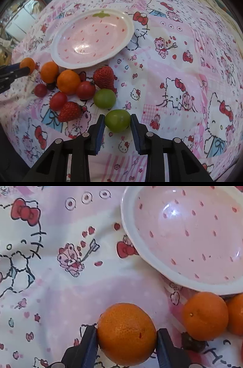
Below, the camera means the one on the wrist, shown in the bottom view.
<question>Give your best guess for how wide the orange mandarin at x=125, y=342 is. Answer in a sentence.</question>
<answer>The real width of the orange mandarin at x=125, y=342 is roughly 40 millimetres.</answer>
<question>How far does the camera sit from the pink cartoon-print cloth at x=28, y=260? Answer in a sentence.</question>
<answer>The picture puts the pink cartoon-print cloth at x=28, y=260 at a depth of 192 millimetres.</answer>
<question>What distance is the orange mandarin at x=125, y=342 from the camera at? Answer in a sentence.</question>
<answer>Along the camera's viewing axis, the orange mandarin at x=125, y=342 is 104 millimetres out.</answer>
